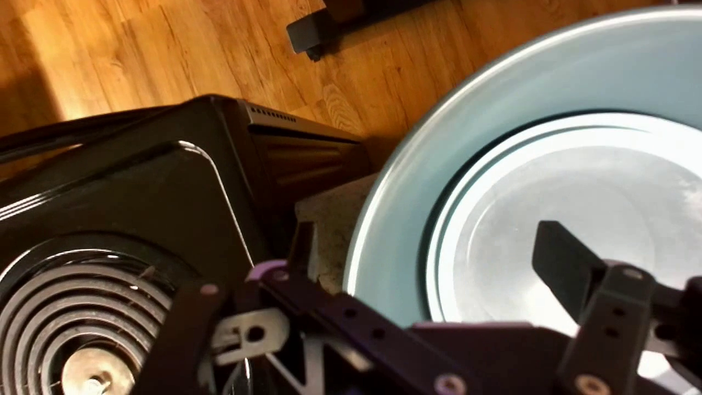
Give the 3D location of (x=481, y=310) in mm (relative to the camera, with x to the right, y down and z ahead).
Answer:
(90, 79, 284)

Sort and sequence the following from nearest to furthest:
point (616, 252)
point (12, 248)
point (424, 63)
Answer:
point (616, 252) → point (12, 248) → point (424, 63)

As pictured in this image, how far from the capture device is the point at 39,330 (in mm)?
321

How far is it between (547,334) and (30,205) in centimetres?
37.0

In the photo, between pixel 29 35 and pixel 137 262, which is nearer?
pixel 137 262

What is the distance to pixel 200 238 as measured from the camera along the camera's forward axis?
0.294 m

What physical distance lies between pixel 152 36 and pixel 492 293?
1283 mm

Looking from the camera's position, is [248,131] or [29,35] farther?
[29,35]

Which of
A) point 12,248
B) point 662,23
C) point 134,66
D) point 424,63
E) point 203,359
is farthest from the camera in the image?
point 134,66

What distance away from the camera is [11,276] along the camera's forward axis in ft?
1.057

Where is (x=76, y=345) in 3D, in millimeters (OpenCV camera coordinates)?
(-220, 117, 320)

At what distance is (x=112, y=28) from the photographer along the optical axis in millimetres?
1228

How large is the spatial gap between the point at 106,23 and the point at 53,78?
252 mm

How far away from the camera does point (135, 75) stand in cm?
122.5

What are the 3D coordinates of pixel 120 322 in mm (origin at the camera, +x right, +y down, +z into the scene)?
(-176, 94, 304)

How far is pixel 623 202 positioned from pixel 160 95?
49.33 inches

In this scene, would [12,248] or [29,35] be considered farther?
[29,35]

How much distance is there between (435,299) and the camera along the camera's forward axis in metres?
0.275

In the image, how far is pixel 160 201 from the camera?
297 millimetres

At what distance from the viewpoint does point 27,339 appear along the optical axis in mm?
319

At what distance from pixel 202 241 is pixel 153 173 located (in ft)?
0.203

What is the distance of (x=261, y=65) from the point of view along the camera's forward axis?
3.792ft

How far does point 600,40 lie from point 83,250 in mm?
366
